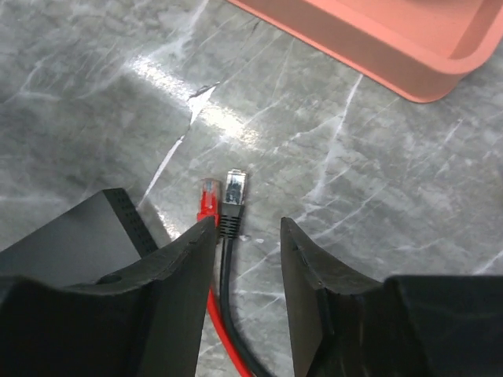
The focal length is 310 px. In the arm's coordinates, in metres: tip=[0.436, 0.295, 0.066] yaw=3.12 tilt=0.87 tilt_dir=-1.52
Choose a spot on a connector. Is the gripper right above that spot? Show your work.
Connector: pixel (233, 207)
Going straight down, the gripper lands at: (256, 215)
Error right in the picture ≈ -0.014 m
Error up in the picture ≈ 0.006 m
Picture right, in the arm's axes = (cos(yaw), sin(yaw)) = (cos(3.12), sin(3.12)) = (-1.000, 0.022)
Picture up, in the arm's axes = (-sin(yaw), cos(yaw)) = (-0.022, -1.000)
Move = error right × picture right + error up × picture up = -0.014 × (-1.000, 0.022) + 0.006 × (-0.022, -1.000) = (0.014, -0.006) m
Target = tip + move = (0.436, 0.295) + (0.014, -0.006) = (0.450, 0.289) m
Length of the move = √(0.014² + (-0.006)²) = 0.015 m
Lined up (within 0.02 m)? 0.015 < 0.02, so yes
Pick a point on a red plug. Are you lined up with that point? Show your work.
Red plug: pixel (210, 194)
Going straight down, the gripper lands at: (256, 215)
Error right in the picture ≈ -0.028 m
Error up in the picture ≈ 0.013 m
Picture right, in the arm's axes = (cos(yaw), sin(yaw)) = (cos(3.12), sin(3.12)) = (-1.000, 0.022)
Picture up, in the arm's axes = (-sin(yaw), cos(yaw)) = (-0.022, -1.000)
Move = error right × picture right + error up × picture up = -0.028 × (-1.000, 0.022) + 0.013 × (-0.022, -1.000) = (0.028, -0.014) m
Target = tip + move = (0.436, 0.295) + (0.028, -0.014) = (0.464, 0.281) m
Length of the move = √(0.028² + (-0.014)²) = 0.031 m
Lined up (within 0.02 m)? 0.031 ≥ 0.02, so no
